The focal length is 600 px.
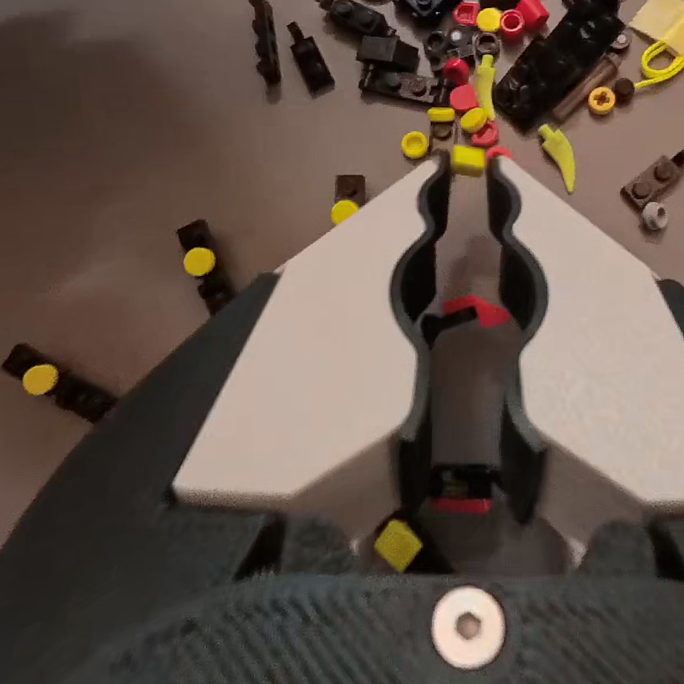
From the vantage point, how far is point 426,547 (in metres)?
0.162

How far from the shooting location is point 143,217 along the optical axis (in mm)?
200

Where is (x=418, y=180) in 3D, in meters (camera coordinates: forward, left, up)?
(0.115, -0.015, 0.033)

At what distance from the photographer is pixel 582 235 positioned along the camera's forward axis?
0.314 ft

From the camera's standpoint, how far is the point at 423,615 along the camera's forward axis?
5.6 cm

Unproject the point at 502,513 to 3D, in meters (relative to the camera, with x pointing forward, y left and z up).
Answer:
(0.170, -0.045, -0.044)

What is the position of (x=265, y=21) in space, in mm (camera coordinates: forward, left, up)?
(180, 24, 101)

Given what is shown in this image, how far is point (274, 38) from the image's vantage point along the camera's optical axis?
0.608 ft

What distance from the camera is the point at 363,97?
179 mm

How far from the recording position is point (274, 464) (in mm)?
74

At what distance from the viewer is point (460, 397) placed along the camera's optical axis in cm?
17.3

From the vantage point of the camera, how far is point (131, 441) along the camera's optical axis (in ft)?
0.262
